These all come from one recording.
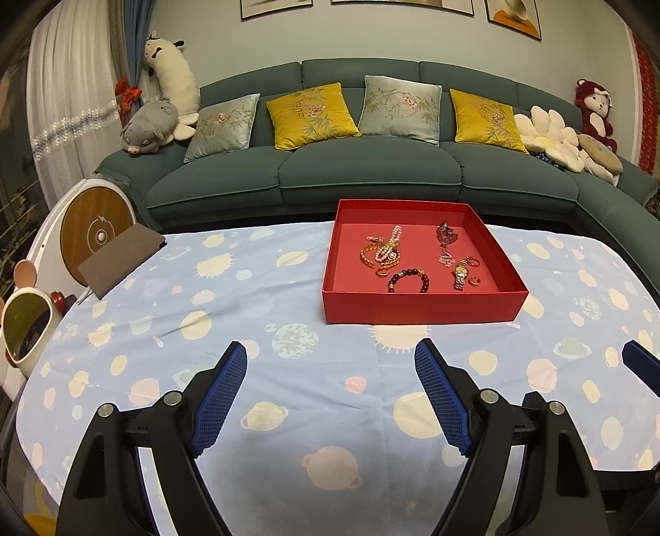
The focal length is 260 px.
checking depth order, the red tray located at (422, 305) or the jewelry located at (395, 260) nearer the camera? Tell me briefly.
The red tray, I think.
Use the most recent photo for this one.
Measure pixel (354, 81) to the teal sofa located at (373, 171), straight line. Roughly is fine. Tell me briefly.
approx 80 cm
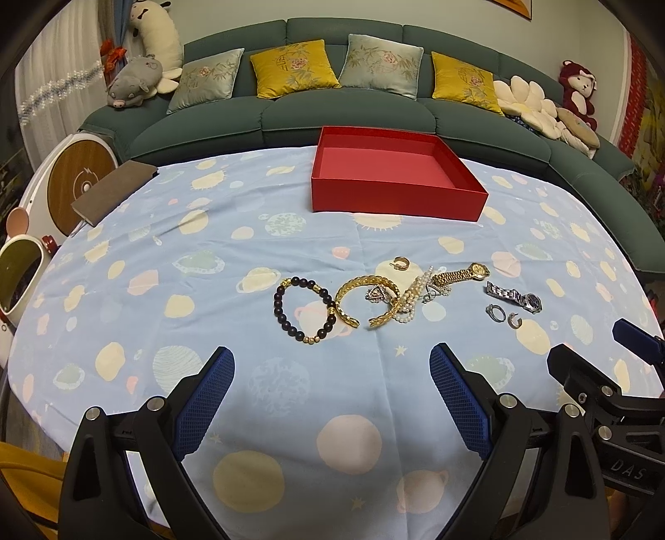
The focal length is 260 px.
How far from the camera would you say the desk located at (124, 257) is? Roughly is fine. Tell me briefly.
28 cm, roughly.
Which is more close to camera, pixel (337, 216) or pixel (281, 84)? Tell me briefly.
pixel (337, 216)
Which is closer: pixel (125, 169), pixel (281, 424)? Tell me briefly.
Closer: pixel (281, 424)
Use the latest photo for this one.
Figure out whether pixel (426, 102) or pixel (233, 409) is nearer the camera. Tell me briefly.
Pixel (233, 409) is in front.
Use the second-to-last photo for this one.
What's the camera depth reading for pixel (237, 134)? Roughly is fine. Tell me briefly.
117 cm.
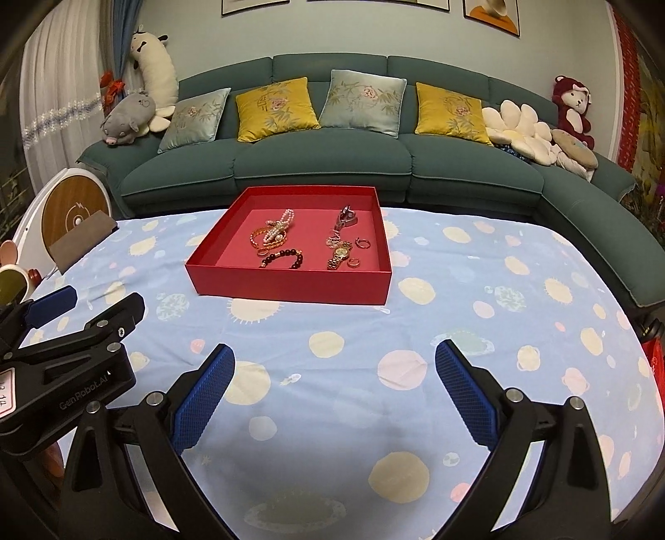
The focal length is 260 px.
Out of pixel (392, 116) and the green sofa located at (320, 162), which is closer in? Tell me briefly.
Closer: the green sofa located at (320, 162)
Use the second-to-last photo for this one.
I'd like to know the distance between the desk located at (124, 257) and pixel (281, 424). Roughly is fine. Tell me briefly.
roughly 31 cm
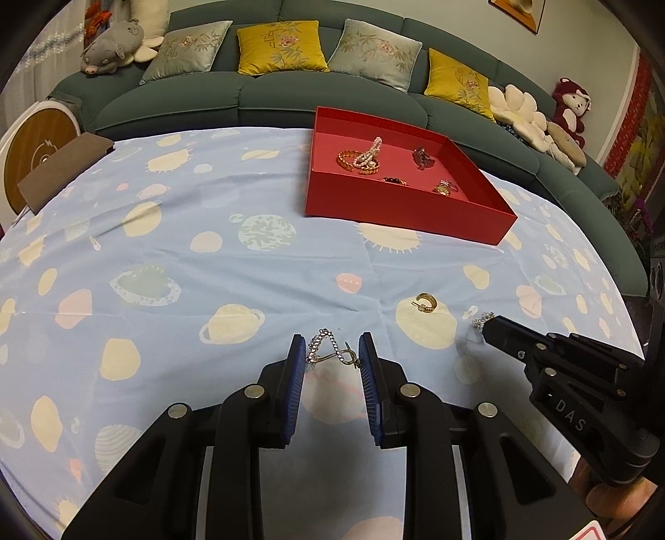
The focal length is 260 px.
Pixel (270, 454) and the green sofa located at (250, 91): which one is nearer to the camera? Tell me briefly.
Pixel (270, 454) is the nearer one.
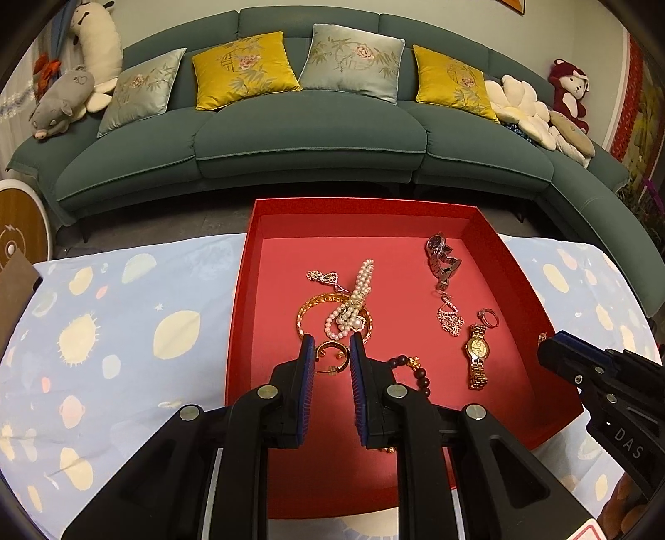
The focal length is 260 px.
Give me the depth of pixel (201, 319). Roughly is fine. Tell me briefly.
It's about 19 cm away.
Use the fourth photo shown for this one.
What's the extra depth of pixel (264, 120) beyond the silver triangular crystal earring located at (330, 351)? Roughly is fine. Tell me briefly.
Around 59 cm deeper.
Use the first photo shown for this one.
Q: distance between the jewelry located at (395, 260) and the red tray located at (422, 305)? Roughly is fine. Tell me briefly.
Roughly 12 cm.
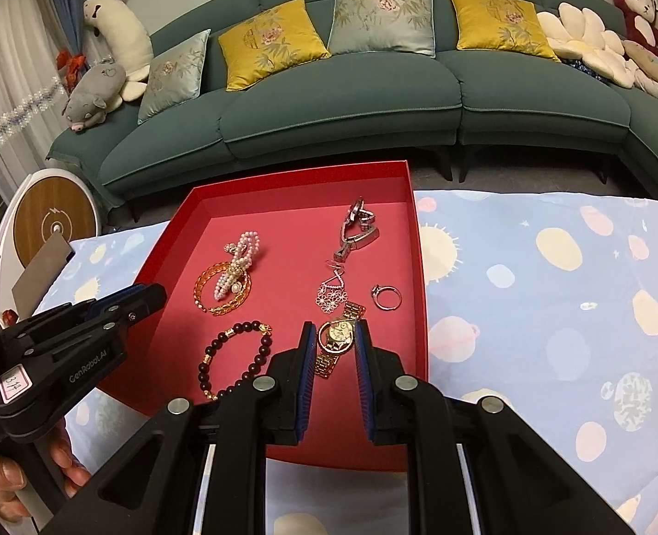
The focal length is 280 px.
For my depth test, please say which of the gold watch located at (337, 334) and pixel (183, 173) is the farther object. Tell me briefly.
pixel (183, 173)
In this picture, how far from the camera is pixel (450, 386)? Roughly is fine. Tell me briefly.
16 cm from the camera.
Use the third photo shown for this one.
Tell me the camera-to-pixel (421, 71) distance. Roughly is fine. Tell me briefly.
About 114 cm.
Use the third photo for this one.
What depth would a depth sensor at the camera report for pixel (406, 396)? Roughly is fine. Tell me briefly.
20 cm from the camera.
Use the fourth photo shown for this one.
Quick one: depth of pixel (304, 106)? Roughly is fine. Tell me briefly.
Approximately 73 cm.
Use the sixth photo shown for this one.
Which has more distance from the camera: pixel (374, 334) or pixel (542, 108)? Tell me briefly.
Probably pixel (542, 108).
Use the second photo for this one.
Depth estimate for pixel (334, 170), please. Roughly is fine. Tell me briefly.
Roughly 41 cm.
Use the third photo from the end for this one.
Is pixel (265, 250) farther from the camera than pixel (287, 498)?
yes
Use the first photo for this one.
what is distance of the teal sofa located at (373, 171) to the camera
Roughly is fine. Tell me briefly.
It's about 90 cm away.
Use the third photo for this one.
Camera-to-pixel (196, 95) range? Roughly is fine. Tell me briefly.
The camera is 124 cm from pixel (196, 95).
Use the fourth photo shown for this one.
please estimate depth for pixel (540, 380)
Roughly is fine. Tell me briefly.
That's 8 cm.
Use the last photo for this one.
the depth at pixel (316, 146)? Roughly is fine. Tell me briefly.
The depth is 76 cm.
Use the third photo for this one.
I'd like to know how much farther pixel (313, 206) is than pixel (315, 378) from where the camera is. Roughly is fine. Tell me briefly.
25 cm.
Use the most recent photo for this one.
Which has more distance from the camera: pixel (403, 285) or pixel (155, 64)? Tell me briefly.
I'd go with pixel (155, 64).
